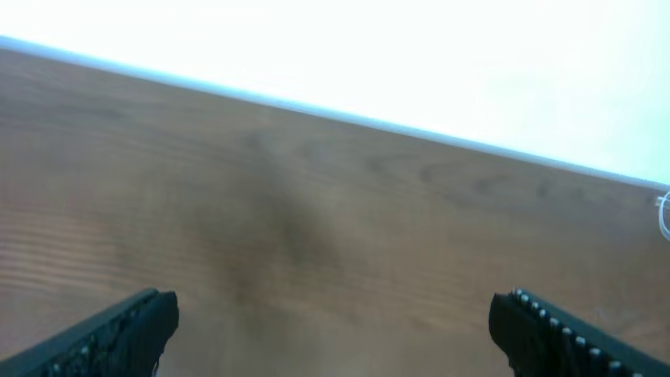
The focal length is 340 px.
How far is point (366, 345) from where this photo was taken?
0.388 metres

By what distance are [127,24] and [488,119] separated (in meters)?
0.594

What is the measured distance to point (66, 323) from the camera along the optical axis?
323 mm

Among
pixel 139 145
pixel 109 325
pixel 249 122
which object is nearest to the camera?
pixel 109 325

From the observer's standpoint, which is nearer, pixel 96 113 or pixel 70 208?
pixel 70 208

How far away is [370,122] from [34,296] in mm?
496

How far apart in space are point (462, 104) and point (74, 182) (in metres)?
0.573

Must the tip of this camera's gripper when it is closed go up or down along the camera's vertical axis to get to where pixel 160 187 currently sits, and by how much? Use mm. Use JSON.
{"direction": "up", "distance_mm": 35}

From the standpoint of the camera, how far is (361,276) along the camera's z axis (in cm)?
43.3

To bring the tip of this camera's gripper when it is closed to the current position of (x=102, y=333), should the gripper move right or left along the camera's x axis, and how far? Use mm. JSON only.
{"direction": "left", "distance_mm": 48}

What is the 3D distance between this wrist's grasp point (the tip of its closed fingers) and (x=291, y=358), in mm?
306

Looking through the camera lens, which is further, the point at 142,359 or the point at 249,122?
the point at 249,122

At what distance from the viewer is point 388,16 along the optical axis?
18.09 inches

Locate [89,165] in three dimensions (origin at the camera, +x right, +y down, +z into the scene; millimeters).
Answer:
(-306, -28, 415)

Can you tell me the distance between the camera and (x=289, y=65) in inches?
20.72

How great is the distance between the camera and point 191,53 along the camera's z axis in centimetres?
51.3

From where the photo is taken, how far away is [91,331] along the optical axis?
0.224ft

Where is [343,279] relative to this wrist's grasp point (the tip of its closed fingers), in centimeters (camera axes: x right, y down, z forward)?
(0.9, 7.9, 32.9)

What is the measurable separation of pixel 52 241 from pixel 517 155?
2.407 feet

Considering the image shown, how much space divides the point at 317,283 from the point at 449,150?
35.5 cm

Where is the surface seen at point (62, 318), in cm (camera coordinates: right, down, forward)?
(-26.5, 12.5, 32.4)

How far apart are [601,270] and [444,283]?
303 mm

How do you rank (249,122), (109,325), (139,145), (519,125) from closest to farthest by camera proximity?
(109,325), (139,145), (249,122), (519,125)

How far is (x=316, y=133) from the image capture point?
548 mm

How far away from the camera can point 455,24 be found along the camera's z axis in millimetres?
466

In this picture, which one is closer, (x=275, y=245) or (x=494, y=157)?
(x=275, y=245)

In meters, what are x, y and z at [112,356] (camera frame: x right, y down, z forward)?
(-0.049, 0.036, 0.073)
